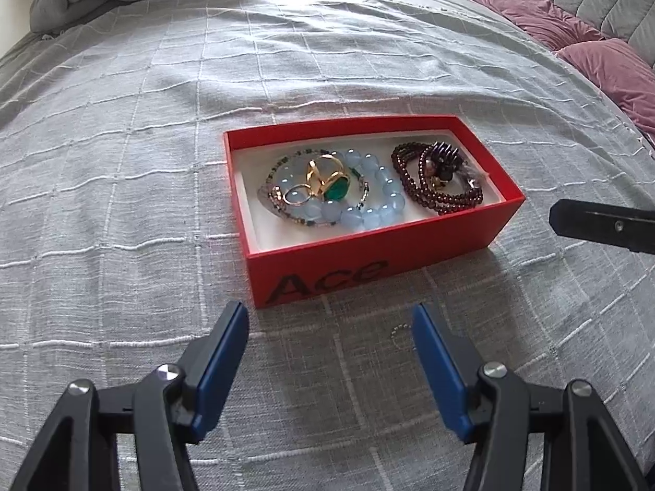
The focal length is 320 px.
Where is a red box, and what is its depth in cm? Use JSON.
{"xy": [294, 272], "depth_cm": 15.6}
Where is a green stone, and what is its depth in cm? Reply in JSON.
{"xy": [337, 190], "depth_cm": 18.0}
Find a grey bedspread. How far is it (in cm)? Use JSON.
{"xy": [82, 249], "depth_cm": 18.2}
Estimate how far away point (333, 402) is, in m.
0.15
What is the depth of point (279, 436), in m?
0.14
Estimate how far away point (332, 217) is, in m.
0.17
